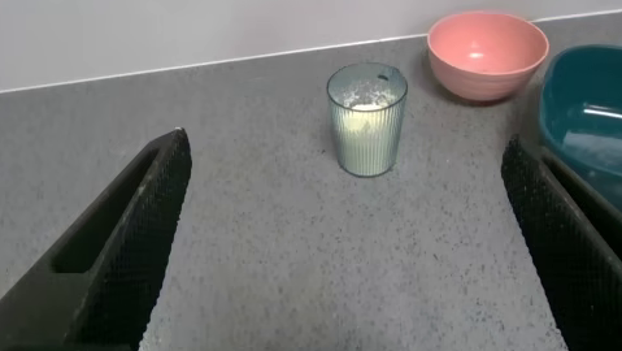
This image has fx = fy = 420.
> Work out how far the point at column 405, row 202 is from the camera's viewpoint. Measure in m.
Close to 0.464 meters.
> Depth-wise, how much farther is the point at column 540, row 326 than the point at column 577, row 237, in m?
Around 0.273 meters, I think.
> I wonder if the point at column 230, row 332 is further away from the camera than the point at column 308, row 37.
no
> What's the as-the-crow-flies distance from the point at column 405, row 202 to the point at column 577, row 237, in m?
About 0.378 meters apart.
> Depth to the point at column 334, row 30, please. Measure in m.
It's roughly 0.665 meters from the lens.
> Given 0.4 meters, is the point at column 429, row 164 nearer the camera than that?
no
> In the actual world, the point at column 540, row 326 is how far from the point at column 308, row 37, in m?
About 0.511 meters.
